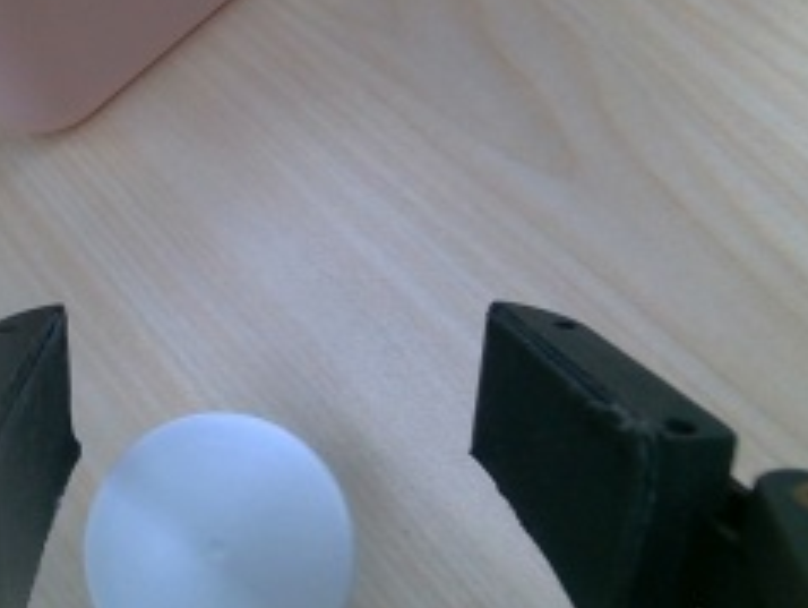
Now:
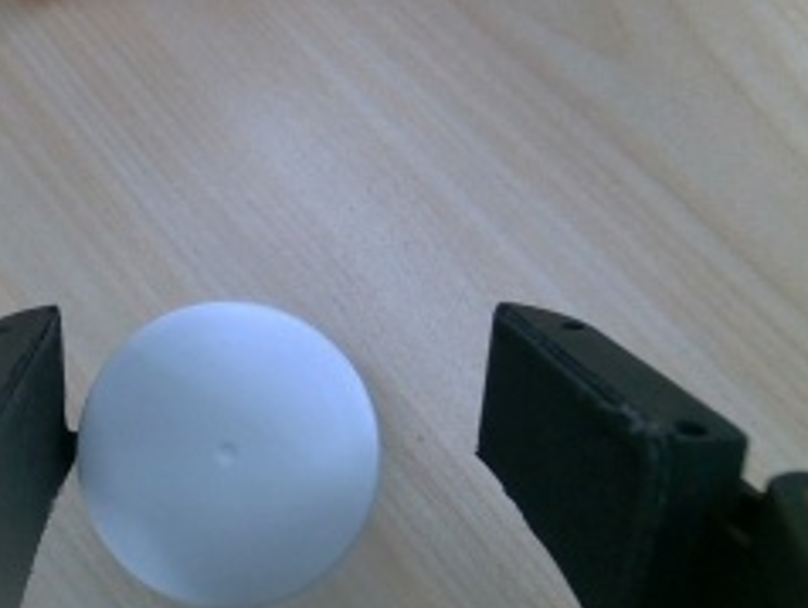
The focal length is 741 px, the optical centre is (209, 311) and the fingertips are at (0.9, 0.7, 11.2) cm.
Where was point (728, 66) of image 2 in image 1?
[666, 182]
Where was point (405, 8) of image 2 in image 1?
[376, 139]
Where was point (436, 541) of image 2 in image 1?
out of view
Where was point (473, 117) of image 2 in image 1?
[441, 233]
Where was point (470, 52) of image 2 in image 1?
[435, 176]
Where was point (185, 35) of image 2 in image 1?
[181, 167]
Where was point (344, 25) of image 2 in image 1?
[322, 155]
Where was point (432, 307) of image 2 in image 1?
[413, 407]
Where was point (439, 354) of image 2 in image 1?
[421, 451]
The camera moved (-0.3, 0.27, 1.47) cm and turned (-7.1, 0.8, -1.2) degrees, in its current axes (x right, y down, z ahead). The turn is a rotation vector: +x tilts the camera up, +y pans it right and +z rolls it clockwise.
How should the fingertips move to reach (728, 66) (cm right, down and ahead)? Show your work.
Match in image 1: (666, 182)
Lens distortion: small
Corrected for the turn = (666, 182) rotated by (7.1, -0.8, 1.2) degrees = (668, 96)
Shift in x = 668 - 728 = -60 px
Pixels from centre = 668 - 209 = 459 px
Depth = (focal length · move right - pixels from centre · move ahead) / shift = (741 · (-0.3) - 459 · 1.47) / (-60) = (-222.3 - 674.73) / (-60) = -897.03 / (-60) = 15.0 cm
Right of the camera ≈ 10.7 cm
Down from the camera ≈ -5.0 cm
From the fingertips = (right, down, depth) - fingertips = (10.7, -5.0, 15.0) - (0.9, 0.7, 11.2) = (9.8, -5.7, 3.8) cm
Between the fingers? no
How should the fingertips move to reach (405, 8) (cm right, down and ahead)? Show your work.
Match in image 1: (376, 139)
Lens distortion: small
Corrected for the turn = (376, 139) rotated by (7.1, -0.8, 1.2) degrees = (376, 43)
Shift in y = 43 - 8 = 35 px
Pixels from centre = 43 - 311 = -268 px
Depth = (focal length · move down - pixels from centre · move ahead) / shift = (741 · 0.27 - (-268) · 1.47) / 35 = (200.07 - (-393.96)) / 35 = 594.03 / 35 = 17.0 cm
Right of the camera = (x - centre x) · depth / focal length = (405 - 209) · 17.0 / 741 = 4.5 cm
Down from the camera = (y - centre y) · depth / focal length = (8 - 311) · 17.0 / 741 = -7.0 cm
From the fingertips = (right, down, depth) - fingertips = (4.5, -7.0, 17.0) - (0.9, 0.7, 11.2) = (3.6, -7.7, 5.8) cm
Between the fingers? no
